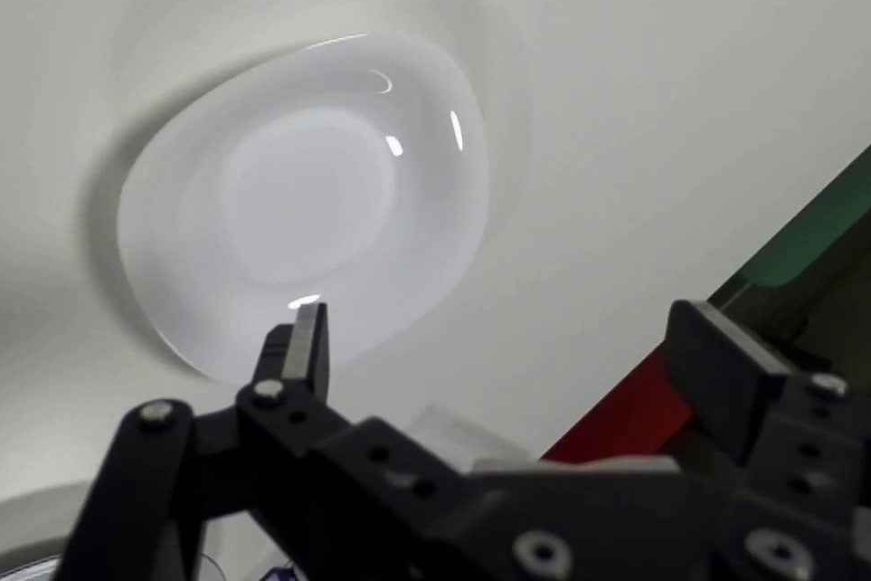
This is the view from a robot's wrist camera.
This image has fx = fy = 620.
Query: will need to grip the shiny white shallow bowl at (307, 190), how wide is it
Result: 21.0 centimeters
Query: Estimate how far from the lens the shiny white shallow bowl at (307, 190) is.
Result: 35.6 centimeters
